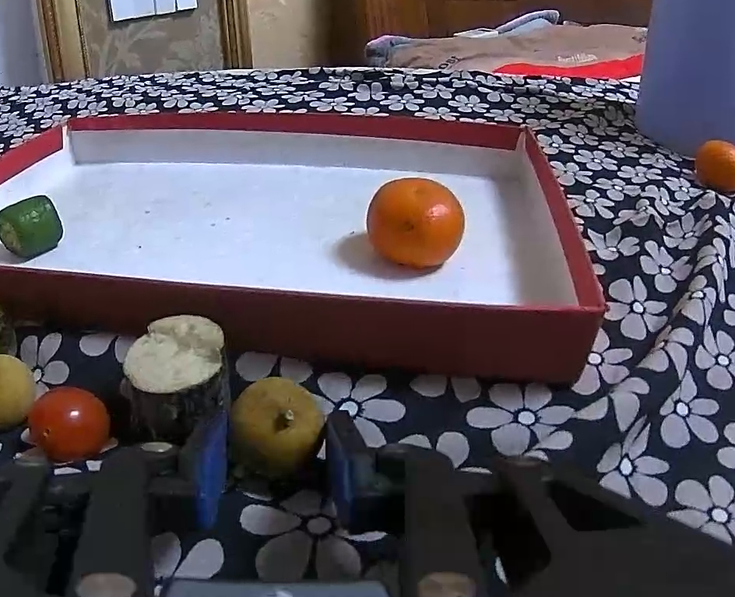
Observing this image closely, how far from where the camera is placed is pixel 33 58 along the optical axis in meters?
0.913

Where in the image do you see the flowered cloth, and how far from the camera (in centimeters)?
[722, 372], 21.0 centimeters

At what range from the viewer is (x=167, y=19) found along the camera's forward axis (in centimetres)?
97.3

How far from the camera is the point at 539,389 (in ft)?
0.667

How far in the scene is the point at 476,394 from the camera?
203 millimetres

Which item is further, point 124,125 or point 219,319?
point 124,125

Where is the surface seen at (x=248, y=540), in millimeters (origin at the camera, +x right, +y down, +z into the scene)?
(-29, 64, 141)

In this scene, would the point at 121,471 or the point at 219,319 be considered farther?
the point at 219,319

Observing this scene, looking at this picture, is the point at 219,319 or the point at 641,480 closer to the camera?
the point at 641,480

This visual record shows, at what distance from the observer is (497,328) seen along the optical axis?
0.189 metres

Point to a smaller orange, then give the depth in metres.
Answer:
(719,166), 0.359 metres

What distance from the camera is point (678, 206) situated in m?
0.336

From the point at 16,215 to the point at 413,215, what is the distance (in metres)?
0.195

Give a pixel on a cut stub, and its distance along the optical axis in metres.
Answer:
[174, 380], 0.165 metres

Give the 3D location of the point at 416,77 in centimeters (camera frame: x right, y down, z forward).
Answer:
(5.4, -21.9, 55.1)

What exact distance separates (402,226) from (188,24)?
0.977 meters

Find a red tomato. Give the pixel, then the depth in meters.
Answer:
(69, 423), 0.159 meters

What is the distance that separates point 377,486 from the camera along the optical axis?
0.097 meters

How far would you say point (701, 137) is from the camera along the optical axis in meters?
0.424

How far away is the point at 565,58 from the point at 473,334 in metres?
1.251

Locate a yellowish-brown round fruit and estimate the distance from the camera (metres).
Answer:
(276, 426), 0.138 metres

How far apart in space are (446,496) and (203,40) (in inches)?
45.23

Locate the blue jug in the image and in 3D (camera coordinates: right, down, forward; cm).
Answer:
(729,29), at (31.1, -21.3, 37.5)
